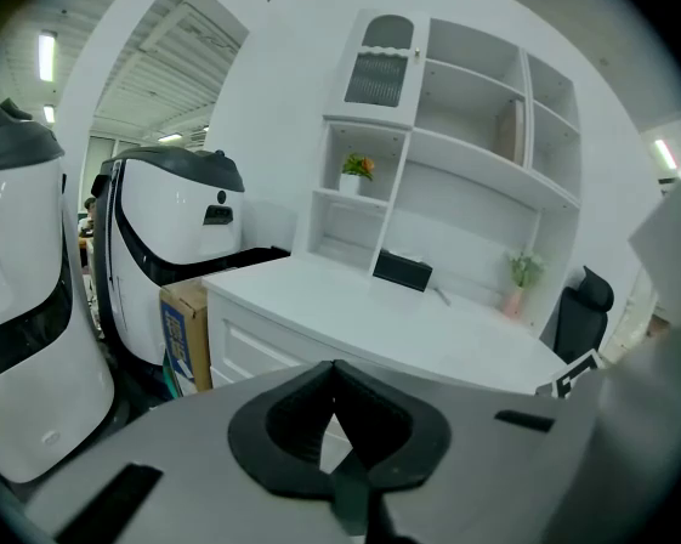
Query: Estimate the camera's range to the point at column 402, row 281. Reply in plain English.
Result: As far as I can tell, the point at column 402, row 281 is 0.665 meters from the camera.
Query: Is distance camera to the point at column 301, row 188 smaller than 2 meters? Yes or no?
Result: Yes
Query: Report the depth value at the point at column 289, row 255. Reply in plain English.
Result: From the lens, the point at column 289, row 255 is about 0.746 meters away.
Query: I'm checking: the point at column 209, row 271 further than 0.5 meters from the camera? Yes or no?
Result: Yes
Query: Is the point at column 257, row 295 farther from the camera than the point at column 418, row 117? Yes or no?
Result: No
